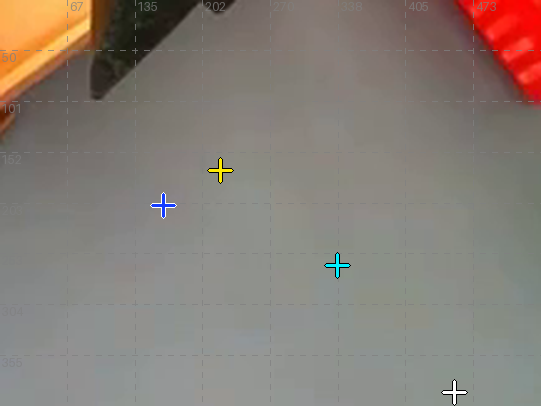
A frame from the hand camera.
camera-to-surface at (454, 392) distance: 8 in
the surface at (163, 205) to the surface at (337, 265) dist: 2 in
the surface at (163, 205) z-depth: 8 in
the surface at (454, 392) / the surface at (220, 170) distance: 3 in
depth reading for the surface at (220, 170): 8 in
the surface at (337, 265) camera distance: 8 in
